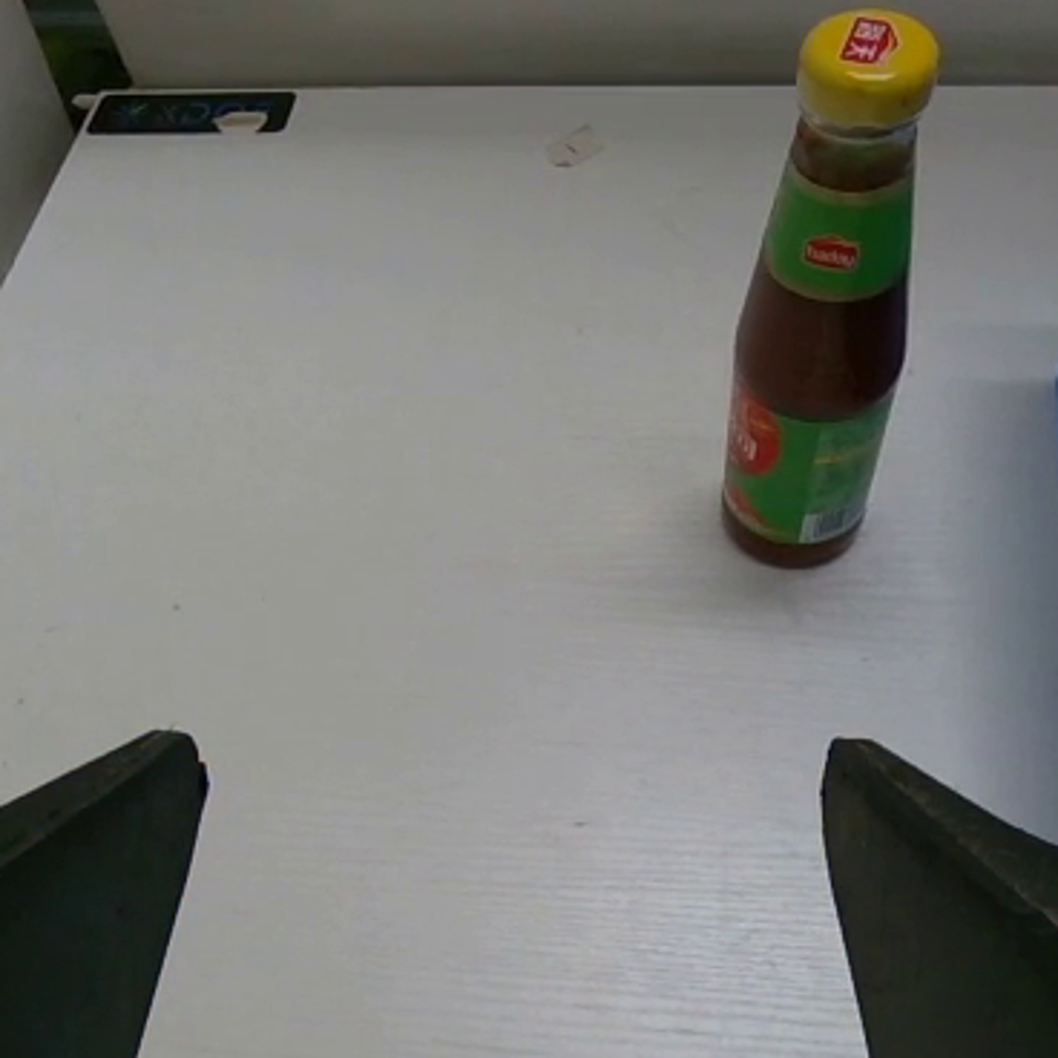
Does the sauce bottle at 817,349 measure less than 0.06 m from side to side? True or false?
true

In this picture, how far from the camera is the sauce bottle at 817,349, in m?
approx. 0.327 m

